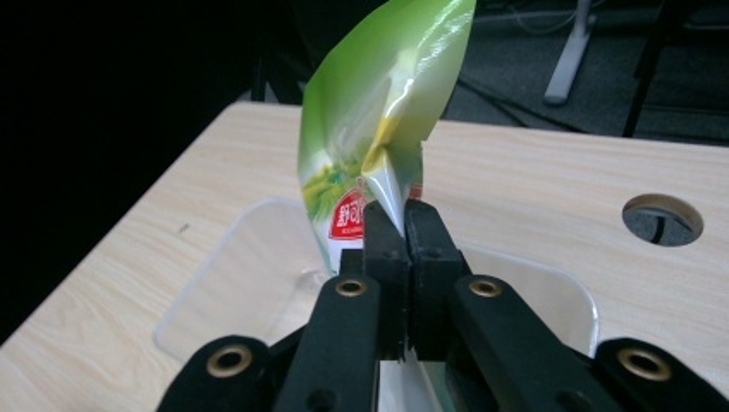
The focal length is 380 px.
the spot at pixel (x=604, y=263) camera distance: 27 centimetres.
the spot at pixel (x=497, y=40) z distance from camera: 160 centimetres.
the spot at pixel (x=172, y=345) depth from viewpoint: 25 centimetres.
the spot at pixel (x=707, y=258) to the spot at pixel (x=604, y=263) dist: 6 centimetres.
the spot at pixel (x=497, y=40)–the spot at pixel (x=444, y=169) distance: 149 centimetres.
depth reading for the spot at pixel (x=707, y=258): 26 centimetres.
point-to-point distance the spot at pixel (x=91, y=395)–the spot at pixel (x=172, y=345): 16 centimetres.
